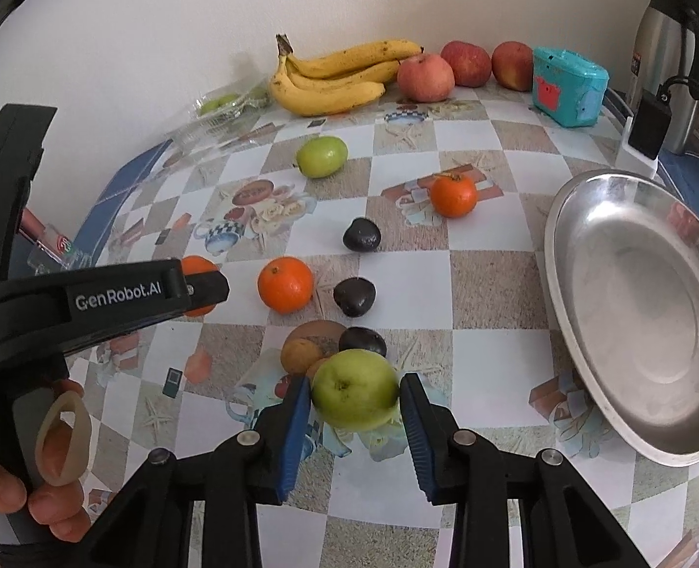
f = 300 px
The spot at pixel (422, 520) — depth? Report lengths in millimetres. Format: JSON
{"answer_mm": 126}

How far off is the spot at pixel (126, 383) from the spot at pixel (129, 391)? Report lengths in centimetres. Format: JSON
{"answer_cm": 1}

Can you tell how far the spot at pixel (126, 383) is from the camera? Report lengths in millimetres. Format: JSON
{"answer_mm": 228}

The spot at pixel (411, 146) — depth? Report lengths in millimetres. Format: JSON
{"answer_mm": 281}

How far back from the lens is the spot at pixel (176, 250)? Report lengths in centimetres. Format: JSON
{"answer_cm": 30}

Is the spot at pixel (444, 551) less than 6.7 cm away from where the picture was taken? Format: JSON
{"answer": false}

